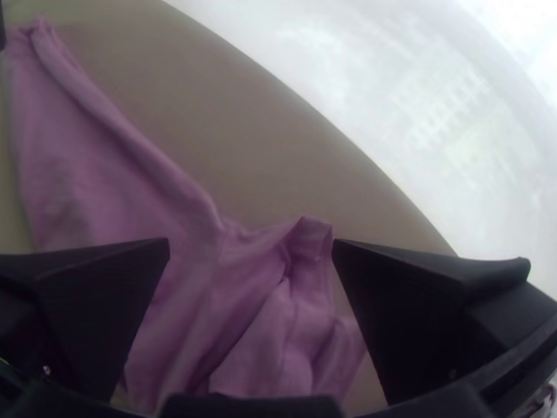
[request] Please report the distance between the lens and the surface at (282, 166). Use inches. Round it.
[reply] About 10 in
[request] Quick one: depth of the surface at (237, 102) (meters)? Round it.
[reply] About 0.26 m
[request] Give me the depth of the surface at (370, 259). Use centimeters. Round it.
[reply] About 8 cm
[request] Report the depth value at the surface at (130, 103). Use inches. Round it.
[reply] About 9 in
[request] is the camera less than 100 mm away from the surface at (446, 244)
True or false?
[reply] False
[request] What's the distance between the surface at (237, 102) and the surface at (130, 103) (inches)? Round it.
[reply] About 4 in
